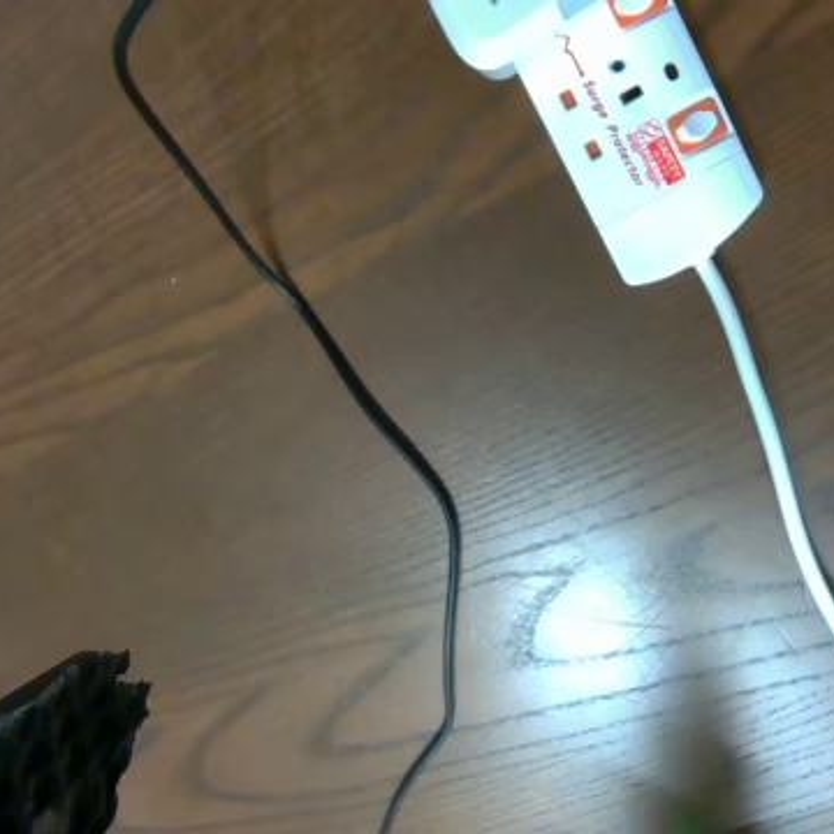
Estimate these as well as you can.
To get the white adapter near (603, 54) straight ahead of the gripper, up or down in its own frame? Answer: up
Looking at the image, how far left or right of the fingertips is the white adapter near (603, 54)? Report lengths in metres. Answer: 0.050 m to the right
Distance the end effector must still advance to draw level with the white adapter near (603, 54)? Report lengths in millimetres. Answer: 253 mm
